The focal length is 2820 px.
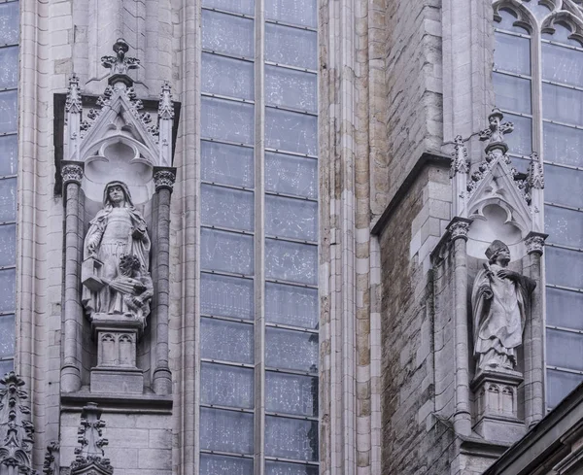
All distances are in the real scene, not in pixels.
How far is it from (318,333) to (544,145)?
352 centimetres

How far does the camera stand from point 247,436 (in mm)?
28266

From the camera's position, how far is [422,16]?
96.6 ft

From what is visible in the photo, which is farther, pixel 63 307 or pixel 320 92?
pixel 320 92

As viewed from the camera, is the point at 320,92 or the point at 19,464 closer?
the point at 19,464

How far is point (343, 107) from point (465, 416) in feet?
17.3

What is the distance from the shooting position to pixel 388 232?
29.3m

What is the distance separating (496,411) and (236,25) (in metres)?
6.44

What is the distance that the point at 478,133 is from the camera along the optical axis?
93.1 ft

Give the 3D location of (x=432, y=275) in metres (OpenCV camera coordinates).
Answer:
(1.39, 0.37, 27.59)

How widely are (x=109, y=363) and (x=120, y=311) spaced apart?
0.56 m

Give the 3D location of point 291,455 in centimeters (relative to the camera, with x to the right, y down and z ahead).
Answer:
(0, 219, 2834)

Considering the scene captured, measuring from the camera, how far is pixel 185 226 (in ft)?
95.3

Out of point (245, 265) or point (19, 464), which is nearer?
point (19, 464)

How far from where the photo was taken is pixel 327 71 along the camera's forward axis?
3064 centimetres

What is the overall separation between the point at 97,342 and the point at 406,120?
214 inches

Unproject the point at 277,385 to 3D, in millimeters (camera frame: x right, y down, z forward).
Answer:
(-144, 1504, 28688)

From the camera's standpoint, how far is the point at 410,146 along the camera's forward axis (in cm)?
2920

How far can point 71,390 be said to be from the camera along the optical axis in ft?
82.0

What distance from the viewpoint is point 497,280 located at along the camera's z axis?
26906mm

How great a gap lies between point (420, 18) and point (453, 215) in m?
2.93
